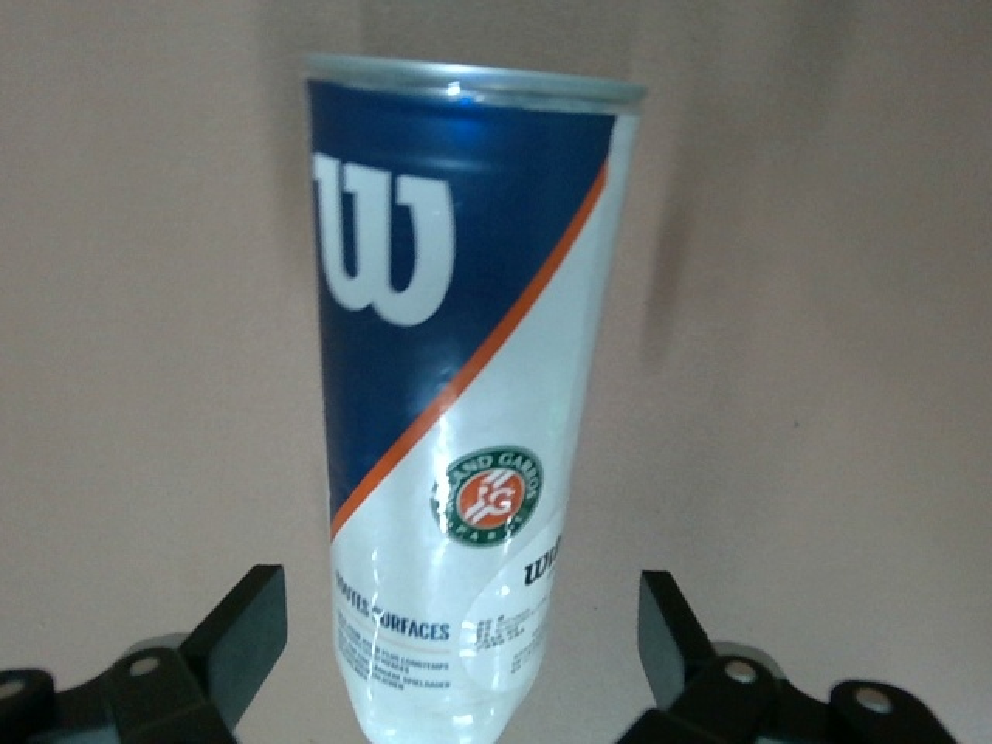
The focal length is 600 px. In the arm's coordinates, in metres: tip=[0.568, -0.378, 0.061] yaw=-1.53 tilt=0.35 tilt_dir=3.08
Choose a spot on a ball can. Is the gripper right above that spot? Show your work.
Ball can: at (459, 402)
Going straight down, the gripper lands at: (462, 605)
Offset right in the picture ≈ 0.003 m
Offset up in the picture ≈ 0.067 m
Picture right, in the arm's axes = (cos(yaw), sin(yaw)) = (cos(-1.53), sin(-1.53)) = (0.041, -0.999)
Picture up, in the arm's axes = (-sin(yaw), cos(yaw)) = (0.999, 0.041)
Move = offset right × picture right + offset up × picture up = 0.003 × (0.041, -0.999) + 0.067 × (0.999, 0.041) = (0.067, 0.000) m
Target = tip + move = (0.568, -0.378) + (0.067, 0.000) = (0.635, -0.378) m
Distance to move = √(0.067² + 0.000²) = 0.067 m
Lined up (within 0.02 m)? 0.067 ≥ 0.02, so no
